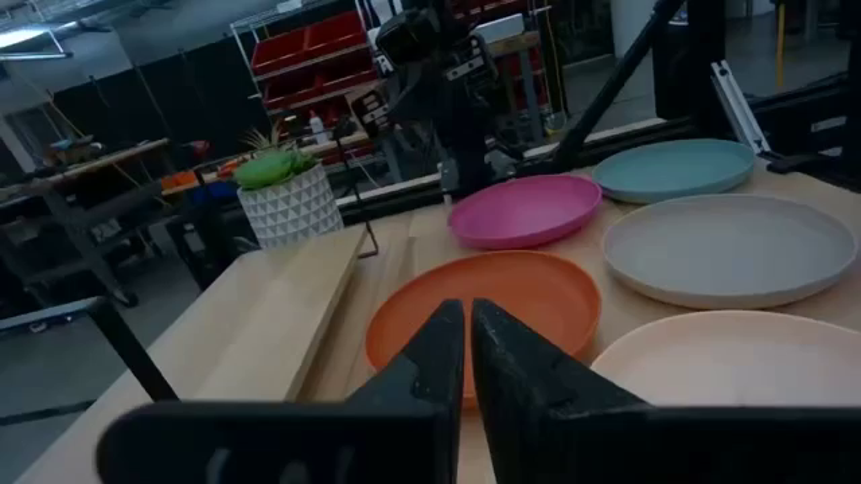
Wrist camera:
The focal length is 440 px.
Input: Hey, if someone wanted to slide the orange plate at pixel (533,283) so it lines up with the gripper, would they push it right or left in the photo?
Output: left
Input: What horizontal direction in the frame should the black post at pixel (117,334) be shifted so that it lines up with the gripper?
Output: right
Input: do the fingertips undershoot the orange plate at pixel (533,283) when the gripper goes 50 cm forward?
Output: no
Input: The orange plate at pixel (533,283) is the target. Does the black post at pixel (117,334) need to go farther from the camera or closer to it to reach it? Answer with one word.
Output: farther
